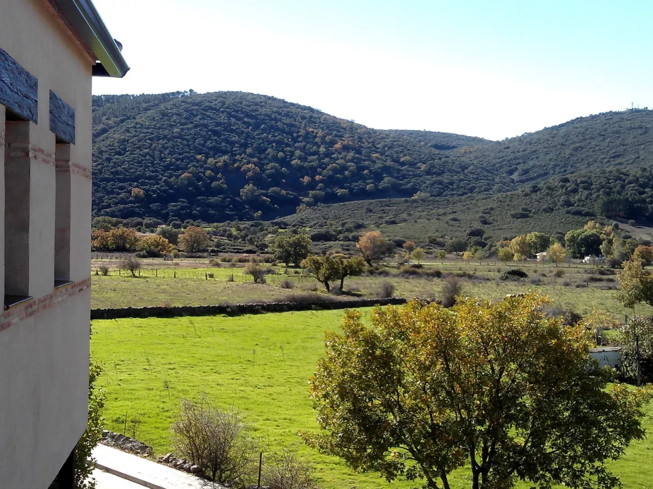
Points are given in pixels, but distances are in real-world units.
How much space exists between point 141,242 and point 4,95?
248 feet

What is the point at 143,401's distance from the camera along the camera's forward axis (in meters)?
20.6

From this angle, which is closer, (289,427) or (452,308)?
(452,308)

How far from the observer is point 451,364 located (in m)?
11.5

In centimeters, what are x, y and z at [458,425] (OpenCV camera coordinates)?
(238, 325, 1074)

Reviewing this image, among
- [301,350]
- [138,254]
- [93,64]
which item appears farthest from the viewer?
[138,254]

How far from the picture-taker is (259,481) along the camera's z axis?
44.9 feet

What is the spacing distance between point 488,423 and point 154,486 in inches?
294

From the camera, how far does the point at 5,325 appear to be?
4.03 metres

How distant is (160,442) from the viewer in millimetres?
17146

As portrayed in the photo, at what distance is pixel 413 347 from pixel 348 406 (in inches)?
69.6

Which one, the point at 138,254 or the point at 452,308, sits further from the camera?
the point at 138,254

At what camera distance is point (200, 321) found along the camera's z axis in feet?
120

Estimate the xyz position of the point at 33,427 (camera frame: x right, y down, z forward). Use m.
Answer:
(-2.30, 1.44, 4.75)

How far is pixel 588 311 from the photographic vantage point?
41.0 m

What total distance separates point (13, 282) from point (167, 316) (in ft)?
110

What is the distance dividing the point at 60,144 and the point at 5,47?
79.7 inches

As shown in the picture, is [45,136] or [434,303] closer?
[45,136]

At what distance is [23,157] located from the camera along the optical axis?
461cm

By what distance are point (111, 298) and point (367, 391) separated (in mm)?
30812

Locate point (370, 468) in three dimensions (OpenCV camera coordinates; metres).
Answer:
(0.85, 4.30, 11.51)

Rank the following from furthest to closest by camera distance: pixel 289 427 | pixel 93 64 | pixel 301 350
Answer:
pixel 301 350 → pixel 289 427 → pixel 93 64

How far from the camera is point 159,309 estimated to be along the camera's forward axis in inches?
1465
